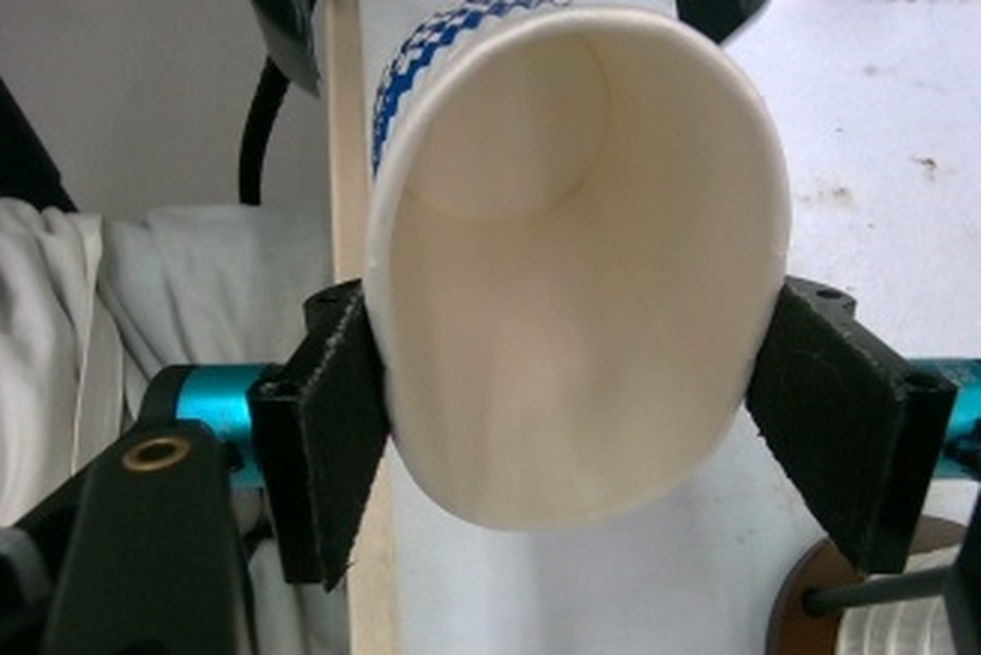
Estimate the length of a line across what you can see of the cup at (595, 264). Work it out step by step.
Real size ≈ 6.2 cm
Edge pixels: (366, 264), (782, 264)
Size in pixels = 782 − 366 = 416 px
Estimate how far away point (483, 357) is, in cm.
13.9
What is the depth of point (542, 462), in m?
0.125
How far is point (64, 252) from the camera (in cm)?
32.1
